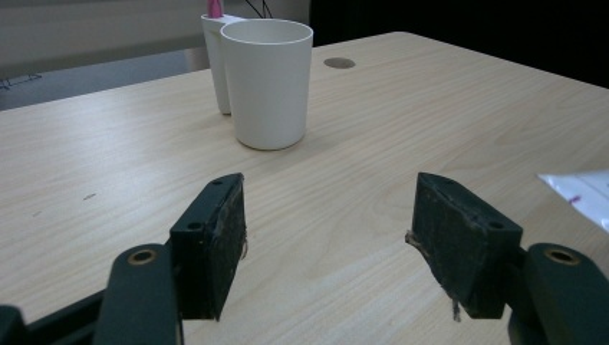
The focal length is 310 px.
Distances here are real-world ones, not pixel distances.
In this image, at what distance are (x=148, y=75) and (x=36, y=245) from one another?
218.9 centimetres

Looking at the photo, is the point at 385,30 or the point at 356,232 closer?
the point at 356,232

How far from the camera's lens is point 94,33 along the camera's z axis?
1.275 meters

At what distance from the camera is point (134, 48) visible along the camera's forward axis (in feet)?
4.577

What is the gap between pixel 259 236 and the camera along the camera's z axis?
0.680 feet

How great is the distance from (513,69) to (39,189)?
0.607m

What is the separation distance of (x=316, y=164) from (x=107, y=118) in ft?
0.758

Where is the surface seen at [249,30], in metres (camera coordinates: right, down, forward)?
(-0.049, -0.127, 0.277)

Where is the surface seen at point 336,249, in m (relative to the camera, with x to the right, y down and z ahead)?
(0.021, 0.049, 0.202)

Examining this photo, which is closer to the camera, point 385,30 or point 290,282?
point 290,282

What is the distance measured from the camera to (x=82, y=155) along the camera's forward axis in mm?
271

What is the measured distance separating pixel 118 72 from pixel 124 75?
0.077 metres

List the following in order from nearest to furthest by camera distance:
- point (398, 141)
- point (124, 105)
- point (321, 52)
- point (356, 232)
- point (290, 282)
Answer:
point (290, 282)
point (356, 232)
point (398, 141)
point (124, 105)
point (321, 52)

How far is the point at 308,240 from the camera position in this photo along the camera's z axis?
206 mm

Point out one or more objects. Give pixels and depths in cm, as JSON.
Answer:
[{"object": "slim white holder", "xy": [214, 58], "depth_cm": 29.6}, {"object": "white cup", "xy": [267, 82], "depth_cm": 24.0}]

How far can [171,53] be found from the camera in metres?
2.347

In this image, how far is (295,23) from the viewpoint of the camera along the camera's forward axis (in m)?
0.273

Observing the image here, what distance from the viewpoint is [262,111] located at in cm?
25.7
